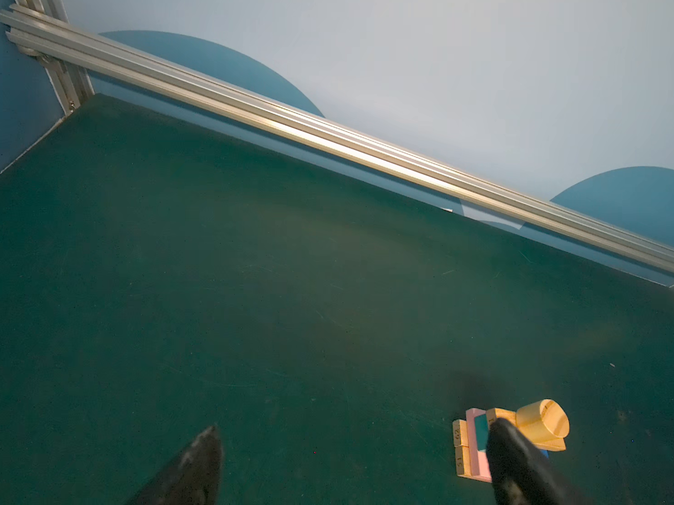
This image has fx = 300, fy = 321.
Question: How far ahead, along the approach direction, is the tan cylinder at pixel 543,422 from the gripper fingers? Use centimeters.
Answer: About 11.5 cm

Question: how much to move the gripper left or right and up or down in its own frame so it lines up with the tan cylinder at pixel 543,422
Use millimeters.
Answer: Right by 167 mm, down by 151 mm

